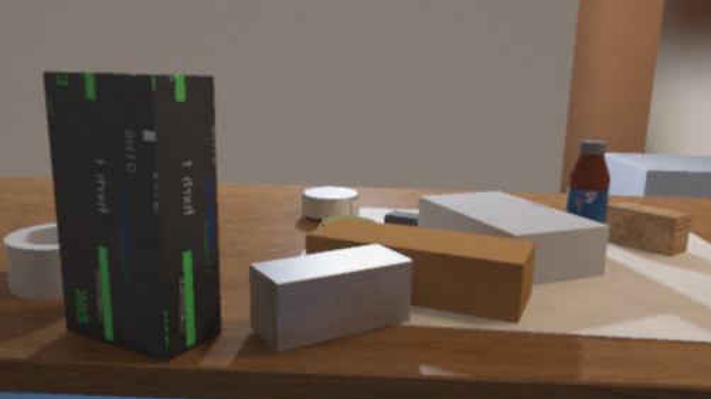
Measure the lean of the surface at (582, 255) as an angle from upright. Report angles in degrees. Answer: roughly 0°
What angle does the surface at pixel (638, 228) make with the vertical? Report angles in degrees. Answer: roughly 0°
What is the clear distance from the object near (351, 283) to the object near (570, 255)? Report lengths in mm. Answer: roughly 139 mm
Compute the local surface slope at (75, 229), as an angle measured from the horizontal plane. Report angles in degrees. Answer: roughly 90°
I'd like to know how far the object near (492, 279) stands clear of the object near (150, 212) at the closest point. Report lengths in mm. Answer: roughly 123 mm
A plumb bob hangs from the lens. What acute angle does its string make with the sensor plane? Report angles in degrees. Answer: roughly 12°
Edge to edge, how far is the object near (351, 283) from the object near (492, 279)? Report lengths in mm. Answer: roughly 6 mm
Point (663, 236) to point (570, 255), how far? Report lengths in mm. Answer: roughly 182 mm
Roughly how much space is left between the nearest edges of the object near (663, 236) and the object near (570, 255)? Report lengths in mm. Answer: roughly 106 mm
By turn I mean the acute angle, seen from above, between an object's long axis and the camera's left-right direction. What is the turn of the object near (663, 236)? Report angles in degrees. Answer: roughly 51°
